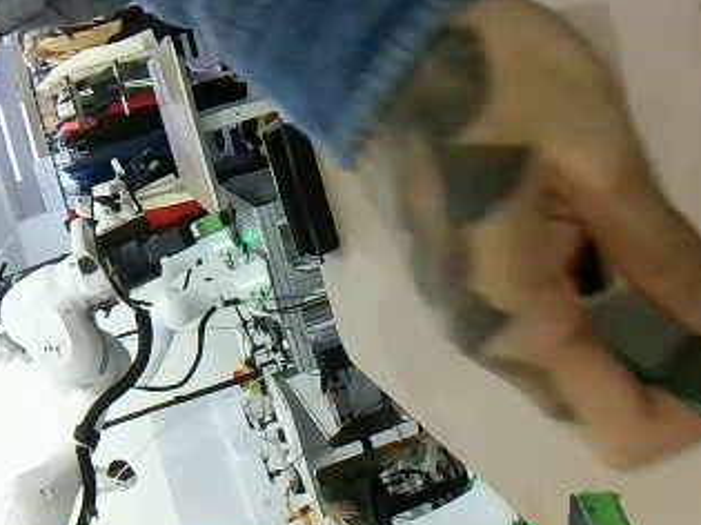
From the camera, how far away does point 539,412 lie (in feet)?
1.877

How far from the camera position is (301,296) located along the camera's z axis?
8.632 feet

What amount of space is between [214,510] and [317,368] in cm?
62.5

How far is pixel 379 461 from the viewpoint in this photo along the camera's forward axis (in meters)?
3.089

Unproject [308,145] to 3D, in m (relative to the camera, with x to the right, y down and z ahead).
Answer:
(-0.052, -0.143, 0.982)

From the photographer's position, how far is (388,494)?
10.407ft

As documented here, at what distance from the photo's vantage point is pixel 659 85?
33.6 cm

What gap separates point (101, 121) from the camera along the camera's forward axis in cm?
386.3

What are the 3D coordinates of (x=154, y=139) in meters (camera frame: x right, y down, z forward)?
(-0.975, -0.621, 3.919)

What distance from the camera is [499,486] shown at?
69.7cm

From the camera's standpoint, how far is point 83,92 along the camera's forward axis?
152.08 inches

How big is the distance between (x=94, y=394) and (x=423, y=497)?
247.0 centimetres

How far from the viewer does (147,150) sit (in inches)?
156.29

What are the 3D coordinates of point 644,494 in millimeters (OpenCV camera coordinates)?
(177, 139, 450)
